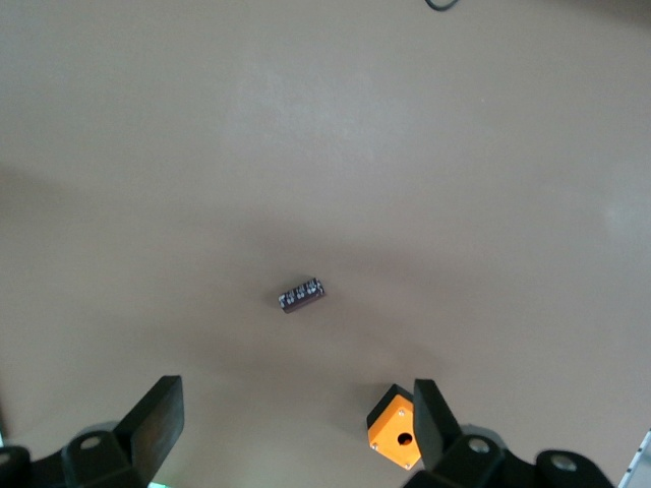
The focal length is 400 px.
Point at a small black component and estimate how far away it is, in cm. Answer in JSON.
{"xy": [308, 292], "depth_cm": 55.9}
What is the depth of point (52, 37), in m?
0.52
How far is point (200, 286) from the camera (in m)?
0.58
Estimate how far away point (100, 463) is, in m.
0.10
